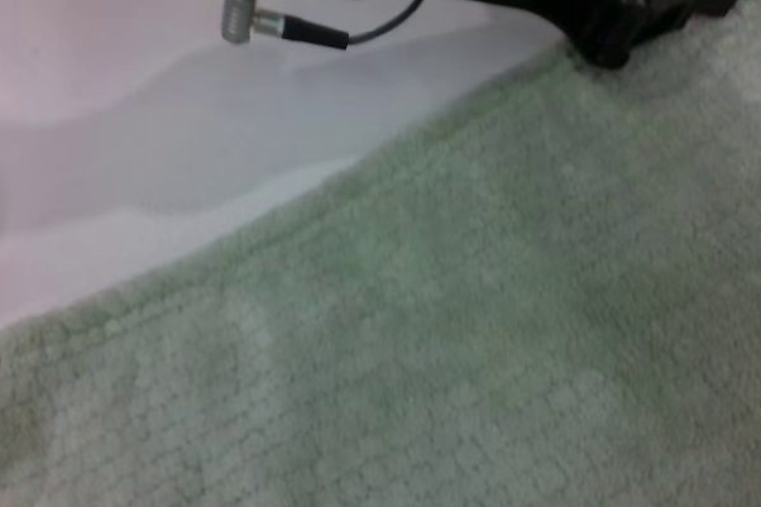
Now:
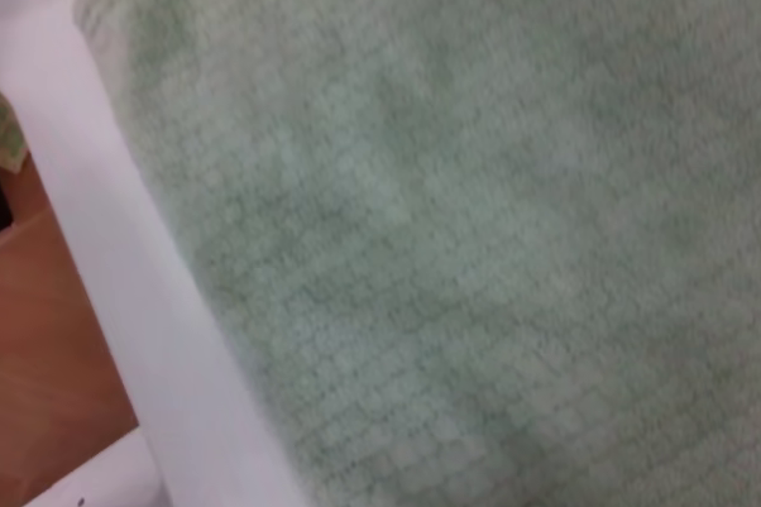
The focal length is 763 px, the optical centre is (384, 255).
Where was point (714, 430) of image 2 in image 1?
out of view
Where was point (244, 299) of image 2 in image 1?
out of view
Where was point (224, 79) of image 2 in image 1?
[65, 502]
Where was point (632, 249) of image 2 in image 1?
out of view
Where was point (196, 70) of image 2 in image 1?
[38, 485]
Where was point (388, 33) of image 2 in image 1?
[256, 480]
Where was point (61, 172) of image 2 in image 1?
out of view
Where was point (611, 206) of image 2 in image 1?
out of view
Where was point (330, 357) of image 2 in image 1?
out of view
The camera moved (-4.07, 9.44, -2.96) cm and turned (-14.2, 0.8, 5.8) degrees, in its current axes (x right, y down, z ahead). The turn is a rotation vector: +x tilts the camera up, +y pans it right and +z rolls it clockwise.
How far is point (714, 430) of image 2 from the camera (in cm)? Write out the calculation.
Same point in image 1: out of view, so can't triangulate
Depth by eye ~ 22.4 cm
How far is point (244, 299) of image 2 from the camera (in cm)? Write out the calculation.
Same point in image 1: out of view, so can't triangulate
Depth by eye ~ 27.3 cm
